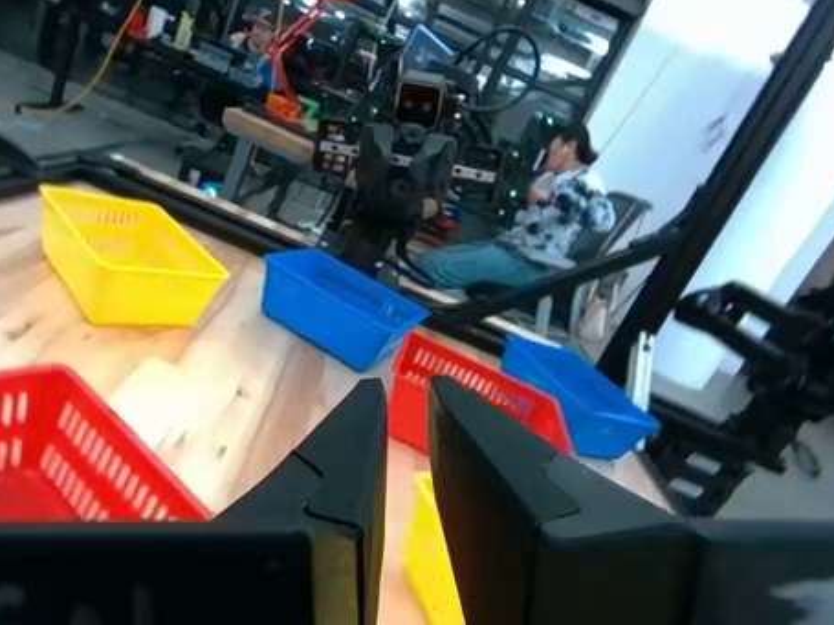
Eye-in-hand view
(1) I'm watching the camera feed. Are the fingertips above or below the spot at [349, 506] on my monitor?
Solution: The fingertips appear above the spot at [349, 506] in the photo.
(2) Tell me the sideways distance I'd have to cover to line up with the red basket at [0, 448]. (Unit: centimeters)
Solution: Relative to the jaws, the side-to-side position of the red basket at [0, 448] is 18.1 cm left.
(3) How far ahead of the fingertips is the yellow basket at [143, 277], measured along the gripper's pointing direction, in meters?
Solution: Looking down the gripper's axis, the fingertips are behind the yellow basket at [143, 277] by 0.327 m.
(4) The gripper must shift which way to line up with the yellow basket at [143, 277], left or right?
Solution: To center on the yellow basket at [143, 277], the arm must translate left.
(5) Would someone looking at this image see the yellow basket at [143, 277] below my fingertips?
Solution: No.
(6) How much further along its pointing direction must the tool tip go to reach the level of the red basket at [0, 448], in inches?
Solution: Looking down the gripper's axis, the fingertips are behind the red basket at [0, 448] by 5.8 in.
